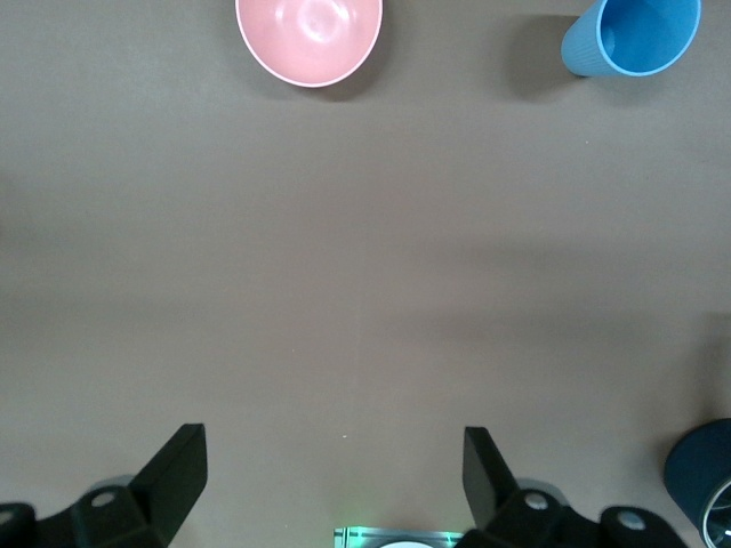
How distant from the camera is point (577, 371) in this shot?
56.7 centimetres

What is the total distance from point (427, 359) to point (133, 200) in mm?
402

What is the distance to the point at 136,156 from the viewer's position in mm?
495

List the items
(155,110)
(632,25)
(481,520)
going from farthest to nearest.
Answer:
(155,110)
(632,25)
(481,520)

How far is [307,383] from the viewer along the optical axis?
0.577 m

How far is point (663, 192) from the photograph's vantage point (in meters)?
0.499

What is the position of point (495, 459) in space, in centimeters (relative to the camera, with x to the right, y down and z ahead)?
(3.6, 5.2, 12.4)

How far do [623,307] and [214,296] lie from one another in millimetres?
503

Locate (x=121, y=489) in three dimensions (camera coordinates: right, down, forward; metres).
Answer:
(-0.061, 0.053, 0.109)

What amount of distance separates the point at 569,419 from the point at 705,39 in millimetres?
465

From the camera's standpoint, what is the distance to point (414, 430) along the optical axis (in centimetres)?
59.7

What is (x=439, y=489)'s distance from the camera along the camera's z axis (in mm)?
626

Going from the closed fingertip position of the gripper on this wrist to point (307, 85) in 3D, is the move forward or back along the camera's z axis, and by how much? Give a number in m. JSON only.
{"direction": "forward", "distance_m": 0.259}

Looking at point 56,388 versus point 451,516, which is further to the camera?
point 451,516

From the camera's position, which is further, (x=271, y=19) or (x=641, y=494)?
(x=641, y=494)

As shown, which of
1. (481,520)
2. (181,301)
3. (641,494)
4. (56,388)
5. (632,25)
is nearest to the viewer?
(481,520)

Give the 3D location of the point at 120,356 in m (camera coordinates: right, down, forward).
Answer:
(-0.322, 0.105, 0.569)

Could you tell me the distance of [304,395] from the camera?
1.911 ft

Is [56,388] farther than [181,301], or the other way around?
[56,388]

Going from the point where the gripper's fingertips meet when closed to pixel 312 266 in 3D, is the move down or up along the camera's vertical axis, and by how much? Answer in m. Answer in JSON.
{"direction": "up", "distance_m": 0.071}

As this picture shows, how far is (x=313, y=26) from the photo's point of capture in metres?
0.444

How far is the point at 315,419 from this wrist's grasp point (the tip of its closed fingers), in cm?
45.4

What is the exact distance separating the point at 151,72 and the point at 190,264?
21.4cm

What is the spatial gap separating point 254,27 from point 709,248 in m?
0.562

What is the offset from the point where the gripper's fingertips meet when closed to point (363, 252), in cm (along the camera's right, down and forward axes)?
(0.5, -8.7, 36.0)

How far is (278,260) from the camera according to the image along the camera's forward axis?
20.77 inches

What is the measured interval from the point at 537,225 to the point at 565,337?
0.497 feet
